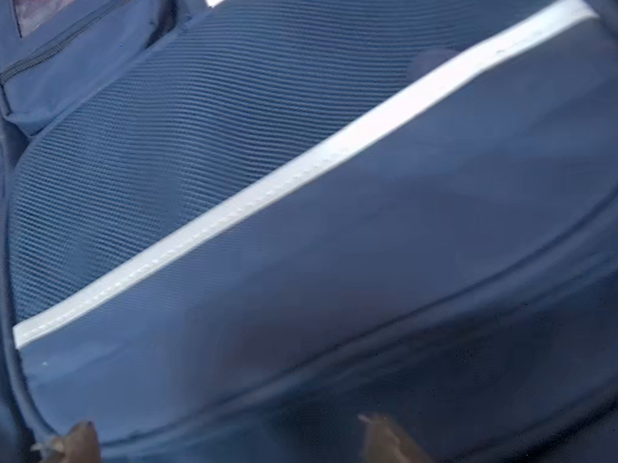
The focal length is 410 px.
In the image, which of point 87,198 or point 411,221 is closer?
point 411,221

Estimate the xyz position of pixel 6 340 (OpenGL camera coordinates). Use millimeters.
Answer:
(-130, -45, -152)

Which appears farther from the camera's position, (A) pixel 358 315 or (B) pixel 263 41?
(B) pixel 263 41

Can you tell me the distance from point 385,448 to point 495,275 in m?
0.06

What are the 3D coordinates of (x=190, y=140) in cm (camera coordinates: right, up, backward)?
(-5.1, 3.6, -16.6)

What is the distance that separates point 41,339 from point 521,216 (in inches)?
7.01

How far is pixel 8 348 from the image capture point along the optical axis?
0.15 m

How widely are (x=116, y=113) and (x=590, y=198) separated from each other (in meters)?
0.18

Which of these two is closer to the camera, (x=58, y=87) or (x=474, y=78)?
(x=474, y=78)

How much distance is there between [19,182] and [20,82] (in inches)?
3.12

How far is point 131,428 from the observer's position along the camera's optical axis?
0.14 meters

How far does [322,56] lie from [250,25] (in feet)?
0.13

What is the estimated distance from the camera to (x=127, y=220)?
6.31 inches

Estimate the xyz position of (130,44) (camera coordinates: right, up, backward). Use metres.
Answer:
(-0.096, 0.093, -0.201)

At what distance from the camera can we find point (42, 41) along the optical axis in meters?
0.22

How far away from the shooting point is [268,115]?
6.37 inches

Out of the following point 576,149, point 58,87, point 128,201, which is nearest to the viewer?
point 576,149

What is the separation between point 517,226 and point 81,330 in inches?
6.15

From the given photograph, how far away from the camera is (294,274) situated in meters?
0.14

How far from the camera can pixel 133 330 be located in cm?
14.7

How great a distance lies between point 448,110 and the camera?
143 millimetres

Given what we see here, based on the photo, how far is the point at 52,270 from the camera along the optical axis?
159mm

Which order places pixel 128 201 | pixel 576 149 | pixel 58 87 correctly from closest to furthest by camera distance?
pixel 576 149, pixel 128 201, pixel 58 87
